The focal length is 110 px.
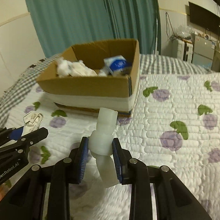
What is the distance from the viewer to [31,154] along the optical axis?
179 millimetres

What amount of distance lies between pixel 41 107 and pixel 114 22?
6.478ft

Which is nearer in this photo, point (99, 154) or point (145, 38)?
point (99, 154)

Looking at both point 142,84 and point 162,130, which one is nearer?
point 162,130

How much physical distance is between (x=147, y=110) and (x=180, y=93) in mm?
100

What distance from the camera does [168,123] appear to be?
18.7 centimetres

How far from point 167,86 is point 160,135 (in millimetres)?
134

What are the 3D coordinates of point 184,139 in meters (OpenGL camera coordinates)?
(0.140, -0.053, -0.159)

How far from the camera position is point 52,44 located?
28.10 inches

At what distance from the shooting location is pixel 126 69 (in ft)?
0.694

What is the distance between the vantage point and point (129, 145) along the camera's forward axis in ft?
0.604

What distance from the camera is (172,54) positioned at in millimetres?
1401

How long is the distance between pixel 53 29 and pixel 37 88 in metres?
0.763

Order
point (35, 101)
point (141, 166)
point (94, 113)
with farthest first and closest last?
point (35, 101) → point (94, 113) → point (141, 166)

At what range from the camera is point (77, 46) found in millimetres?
281

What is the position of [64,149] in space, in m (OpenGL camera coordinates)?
(-0.090, -0.080, -0.189)

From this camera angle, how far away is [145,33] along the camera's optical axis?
4.797ft
